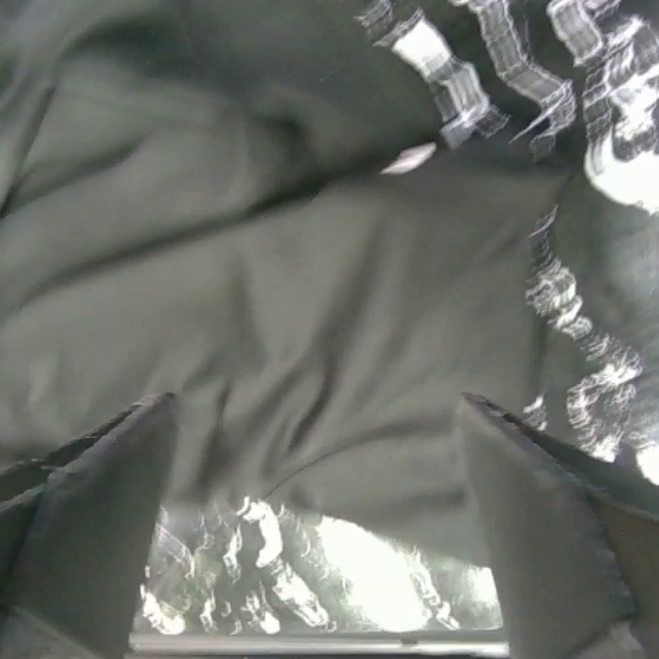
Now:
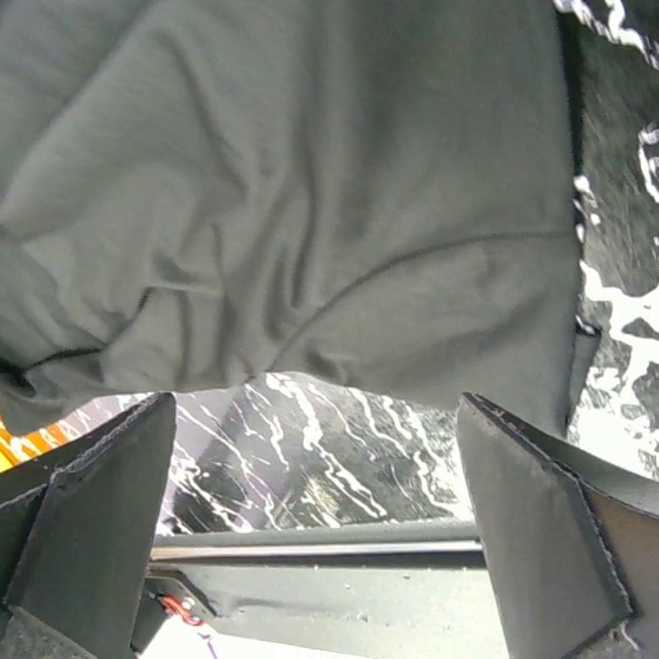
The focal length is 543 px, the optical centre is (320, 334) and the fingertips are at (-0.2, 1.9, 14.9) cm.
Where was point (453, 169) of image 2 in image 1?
[444, 378]
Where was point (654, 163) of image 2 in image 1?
[587, 400]
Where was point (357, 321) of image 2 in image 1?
[342, 473]
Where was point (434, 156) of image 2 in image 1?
[431, 368]
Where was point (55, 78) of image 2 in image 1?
[83, 247]
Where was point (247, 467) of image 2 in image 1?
[191, 578]
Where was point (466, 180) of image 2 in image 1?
[452, 387]
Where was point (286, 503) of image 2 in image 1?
[223, 610]
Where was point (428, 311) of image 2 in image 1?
[404, 474]
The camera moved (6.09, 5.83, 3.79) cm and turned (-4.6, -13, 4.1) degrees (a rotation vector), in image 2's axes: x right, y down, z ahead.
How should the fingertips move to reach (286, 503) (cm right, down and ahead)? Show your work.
Match in image 1: (223, 610)
Lens distortion: small
Corrected for the turn = (223, 610) rotated by (4.6, 13, -4.1) degrees = (366, 556)
Disparity in x = 366 - 286 = 80 px
Pixels from centre = 366 - 320 = 46 px
Depth = (focal length · move right - pixels from centre · move ahead) / disparity = (543 · 6.09 - 46 · 3.79) / 80 = (3306.87 - 174.34) / 80 = 3132.53 / 80 = 39.2 cm
Right of the camera = (x - centre x) · depth / focal length = (286 - 320) · 39.2 / 543 = -2.5 cm
Down from the camera = (y - centre y) · depth / focal length = (503 - 334) · 39.2 / 543 = 12.2 cm
From the fingertips = (right, down, depth) - fingertips = (-2.5, 12.2, 39.2) - (-0.2, 1.9, 14.9) = (-2.3, 10.3, 24.3) cm
Would the fingertips close on that exact spot? no
